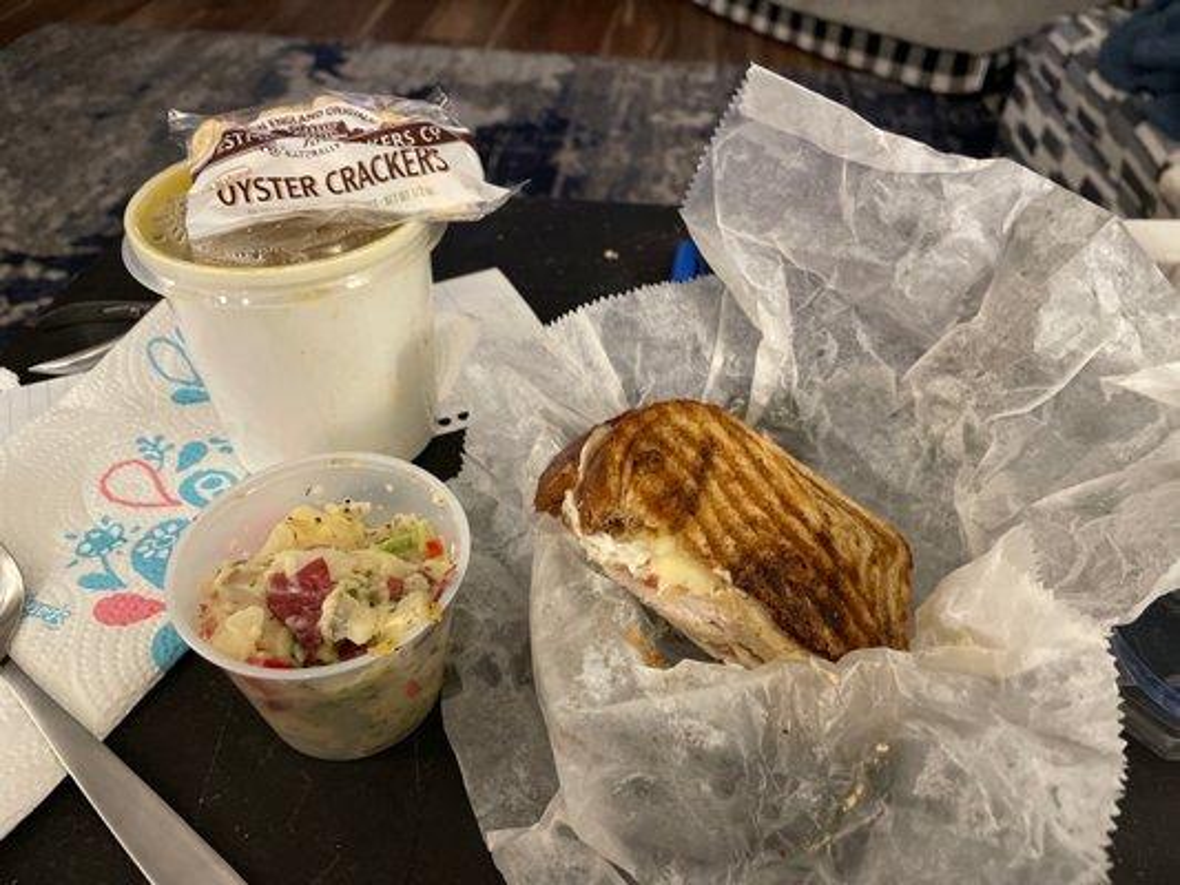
Length of the oyster crackers packet?
Answer:
100 mm.
